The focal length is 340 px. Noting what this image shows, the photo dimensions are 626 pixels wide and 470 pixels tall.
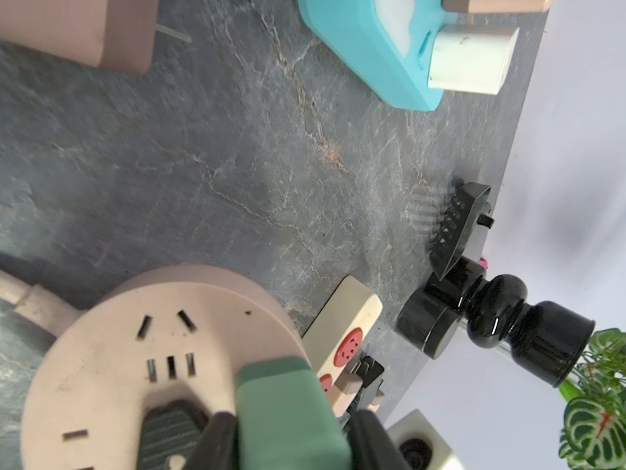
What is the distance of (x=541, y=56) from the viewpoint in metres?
0.452

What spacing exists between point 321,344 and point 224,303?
187mm

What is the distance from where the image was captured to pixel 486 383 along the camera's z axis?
79.2cm

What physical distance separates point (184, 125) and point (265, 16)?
5.6cm

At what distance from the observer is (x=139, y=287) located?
3.86 inches

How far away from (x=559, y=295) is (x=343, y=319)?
60.4 cm

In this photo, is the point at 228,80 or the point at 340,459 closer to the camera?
the point at 340,459

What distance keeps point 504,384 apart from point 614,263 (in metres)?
0.344

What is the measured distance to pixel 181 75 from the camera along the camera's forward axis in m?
0.126

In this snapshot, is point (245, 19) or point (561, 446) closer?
point (245, 19)

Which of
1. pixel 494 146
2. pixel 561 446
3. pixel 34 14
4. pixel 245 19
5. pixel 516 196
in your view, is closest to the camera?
pixel 34 14

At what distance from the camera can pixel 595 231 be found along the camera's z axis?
0.565 metres

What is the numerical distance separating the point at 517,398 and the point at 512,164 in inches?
19.67

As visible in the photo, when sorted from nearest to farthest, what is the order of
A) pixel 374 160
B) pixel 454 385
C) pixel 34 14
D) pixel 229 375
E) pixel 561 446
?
pixel 34 14
pixel 229 375
pixel 374 160
pixel 561 446
pixel 454 385

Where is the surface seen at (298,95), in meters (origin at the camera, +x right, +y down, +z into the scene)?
(-0.008, -0.067, 0.173)

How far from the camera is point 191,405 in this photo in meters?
0.109

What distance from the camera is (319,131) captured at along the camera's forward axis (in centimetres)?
19.7

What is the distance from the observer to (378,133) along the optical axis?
0.244m

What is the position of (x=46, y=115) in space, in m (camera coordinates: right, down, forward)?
(-0.084, -0.035, 0.100)

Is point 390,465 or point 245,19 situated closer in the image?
point 390,465

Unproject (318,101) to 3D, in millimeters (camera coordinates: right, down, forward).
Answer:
(2, -68, 186)

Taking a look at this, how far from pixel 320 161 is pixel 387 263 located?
0.180m

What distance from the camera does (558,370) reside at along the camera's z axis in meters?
0.415
